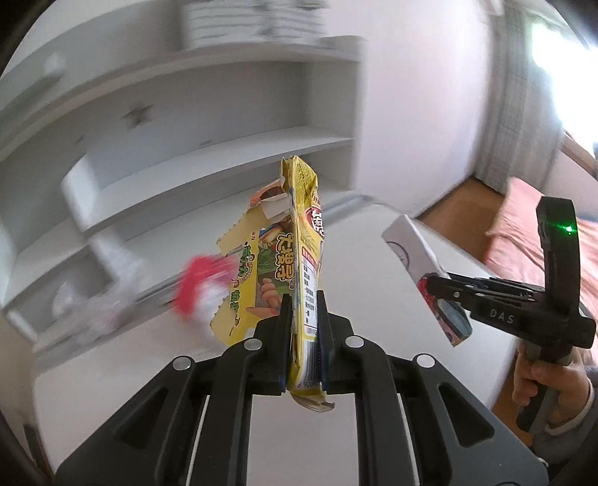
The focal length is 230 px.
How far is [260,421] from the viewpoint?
159 millimetres

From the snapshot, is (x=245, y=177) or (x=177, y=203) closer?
(x=177, y=203)

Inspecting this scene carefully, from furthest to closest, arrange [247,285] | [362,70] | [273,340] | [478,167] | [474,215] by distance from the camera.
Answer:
[478,167]
[474,215]
[362,70]
[247,285]
[273,340]

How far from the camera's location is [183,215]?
0.398 metres

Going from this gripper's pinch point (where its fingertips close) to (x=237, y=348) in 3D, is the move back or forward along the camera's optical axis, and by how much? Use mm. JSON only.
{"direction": "back", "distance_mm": 55}

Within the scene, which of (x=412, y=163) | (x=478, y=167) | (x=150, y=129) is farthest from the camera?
(x=478, y=167)

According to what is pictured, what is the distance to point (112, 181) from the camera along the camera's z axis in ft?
0.944

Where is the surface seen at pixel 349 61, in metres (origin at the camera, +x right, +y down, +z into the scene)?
(0.103, -0.367, 0.351)

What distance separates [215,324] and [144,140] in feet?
1.112

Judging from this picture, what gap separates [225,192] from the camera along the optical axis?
0.457 meters

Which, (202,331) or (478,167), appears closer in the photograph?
(202,331)

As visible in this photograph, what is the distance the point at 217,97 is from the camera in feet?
1.100

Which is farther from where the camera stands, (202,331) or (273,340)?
(202,331)

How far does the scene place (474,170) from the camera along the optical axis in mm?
2217

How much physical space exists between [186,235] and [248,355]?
33.5cm

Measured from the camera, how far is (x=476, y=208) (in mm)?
1748

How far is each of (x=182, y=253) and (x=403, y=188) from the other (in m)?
1.102

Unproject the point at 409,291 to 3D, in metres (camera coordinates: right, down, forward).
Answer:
(0.146, 0.064, 0.274)

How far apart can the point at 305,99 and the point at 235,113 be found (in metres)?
0.177

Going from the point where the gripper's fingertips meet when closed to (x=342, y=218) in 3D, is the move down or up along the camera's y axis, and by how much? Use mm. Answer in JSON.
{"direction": "up", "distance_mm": 76}

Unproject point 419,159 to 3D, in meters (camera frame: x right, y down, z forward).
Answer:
(0.649, -0.448, 1.054)

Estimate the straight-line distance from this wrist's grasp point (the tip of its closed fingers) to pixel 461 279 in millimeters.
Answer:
164

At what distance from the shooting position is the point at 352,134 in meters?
0.439

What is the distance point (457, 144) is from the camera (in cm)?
137.1

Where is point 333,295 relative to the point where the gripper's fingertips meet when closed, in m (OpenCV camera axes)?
(0.043, 0.029, 0.141)

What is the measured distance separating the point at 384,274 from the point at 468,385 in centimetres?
18.9
